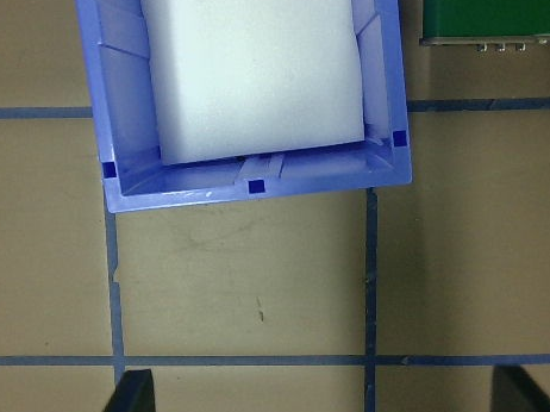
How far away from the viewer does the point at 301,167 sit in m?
0.401

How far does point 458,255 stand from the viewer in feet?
1.659

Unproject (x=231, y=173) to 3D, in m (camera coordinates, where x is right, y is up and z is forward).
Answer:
(-0.032, 0.024, 0.407)

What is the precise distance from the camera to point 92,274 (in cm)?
52.4

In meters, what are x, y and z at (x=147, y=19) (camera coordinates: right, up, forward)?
(-0.104, 0.151, 0.441)

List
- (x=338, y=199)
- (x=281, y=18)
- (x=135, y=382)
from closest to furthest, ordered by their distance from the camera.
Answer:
(x=135, y=382) → (x=281, y=18) → (x=338, y=199)

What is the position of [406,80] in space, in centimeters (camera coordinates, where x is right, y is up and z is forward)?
(11.5, 11.0, 47.6)

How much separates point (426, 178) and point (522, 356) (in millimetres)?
194

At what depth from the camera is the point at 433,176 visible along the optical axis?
49.2 centimetres

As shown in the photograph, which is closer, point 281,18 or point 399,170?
point 399,170

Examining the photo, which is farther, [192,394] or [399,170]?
[192,394]

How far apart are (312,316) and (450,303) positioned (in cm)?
12.9

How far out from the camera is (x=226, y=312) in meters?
0.526

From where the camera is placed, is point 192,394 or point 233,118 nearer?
point 233,118

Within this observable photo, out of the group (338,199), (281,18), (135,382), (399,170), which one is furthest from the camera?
(338,199)

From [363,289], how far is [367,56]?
219mm

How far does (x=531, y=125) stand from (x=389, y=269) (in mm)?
178

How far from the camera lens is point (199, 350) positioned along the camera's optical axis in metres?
0.535

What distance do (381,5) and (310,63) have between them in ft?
0.372

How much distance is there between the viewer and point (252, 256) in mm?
514

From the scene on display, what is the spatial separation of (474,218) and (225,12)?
0.928ft

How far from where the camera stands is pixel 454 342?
523 mm

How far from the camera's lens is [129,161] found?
0.384 m
